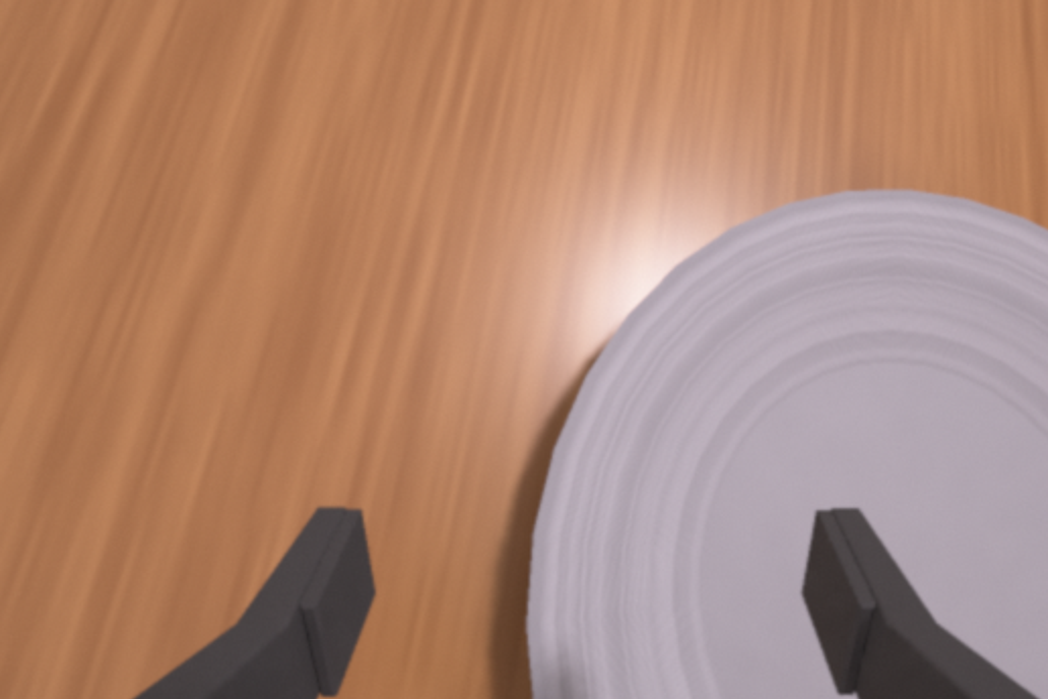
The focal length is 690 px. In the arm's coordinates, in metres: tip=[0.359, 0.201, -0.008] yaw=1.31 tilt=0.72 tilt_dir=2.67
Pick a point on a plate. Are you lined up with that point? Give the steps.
Plate: pixel (965, 466)
Going straight down, the gripper lands at: (537, 541)
Error right in the picture ≈ 0.142 m
Error up in the picture ≈ 0.023 m
Picture right, in the arm's axes = (cos(yaw), sin(yaw)) = (cos(1.31), sin(1.31)) = (0.258, 0.966)
Picture up, in the arm's axes = (-sin(yaw), cos(yaw)) = (-0.966, 0.258)
Move = error right * picture right + error up * picture up = 0.142 * (0.258, 0.966) + 0.023 * (-0.966, 0.258) = (0.014, 0.143) m
Target = tip + move = (0.359, 0.201) + (0.014, 0.143) = (0.373, 0.344) m
Length of the move = sqrt(0.014^2 + 0.143^2) = 0.144 m
Lined up (within 0.02 m)? 0.144 >= 0.02, so no
